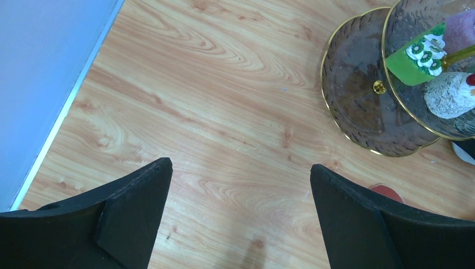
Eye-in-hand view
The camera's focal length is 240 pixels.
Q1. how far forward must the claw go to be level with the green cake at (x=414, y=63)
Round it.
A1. 6 in.

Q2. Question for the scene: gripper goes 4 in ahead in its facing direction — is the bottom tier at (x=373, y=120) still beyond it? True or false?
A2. True.

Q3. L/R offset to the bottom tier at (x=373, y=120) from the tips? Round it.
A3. Right: 9 in.

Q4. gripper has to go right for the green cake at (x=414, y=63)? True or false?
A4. True.

